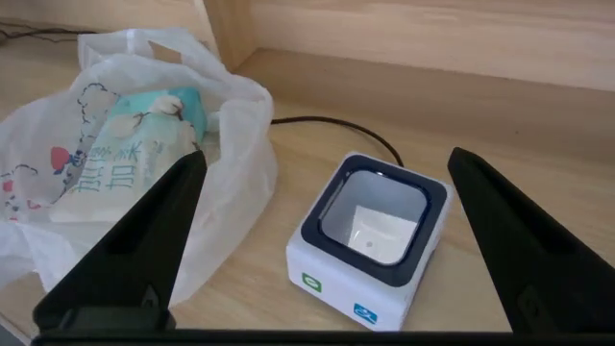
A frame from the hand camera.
When pixel <94, 119> and pixel <226, 19> are compared by camera distance, the farther is pixel <226, 19>.
When pixel <89, 87> and pixel <251, 155> are compared by distance to the camera, the closer is pixel <251, 155>.
Along the optical axis, pixel <256, 61> is offset behind pixel <338, 266> by 0.336 m.
Pixel <467, 325> is at a depth of 0.239 m.
A straight line from pixel <226, 19> to pixel <89, 87> would be 0.229 m long.
